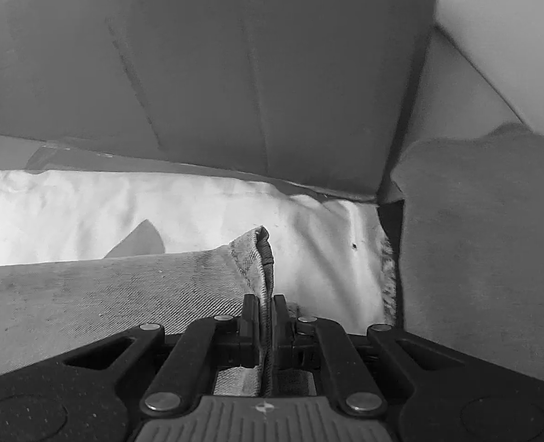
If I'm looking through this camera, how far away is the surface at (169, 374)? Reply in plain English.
Roughly 6.5 centimeters from the viewpoint.
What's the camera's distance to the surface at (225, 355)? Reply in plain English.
It's roughly 8.9 centimeters from the lens.
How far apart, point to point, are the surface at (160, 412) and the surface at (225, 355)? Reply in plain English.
Estimated: 3.8 centimeters.
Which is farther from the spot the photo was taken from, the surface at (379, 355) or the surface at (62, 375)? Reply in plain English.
The surface at (379, 355) is further away.
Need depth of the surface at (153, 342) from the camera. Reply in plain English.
About 8.0 centimeters from the camera.
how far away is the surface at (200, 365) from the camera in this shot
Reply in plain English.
The camera is 6.9 centimeters from the surface at (200, 365).
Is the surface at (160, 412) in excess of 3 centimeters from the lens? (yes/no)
yes
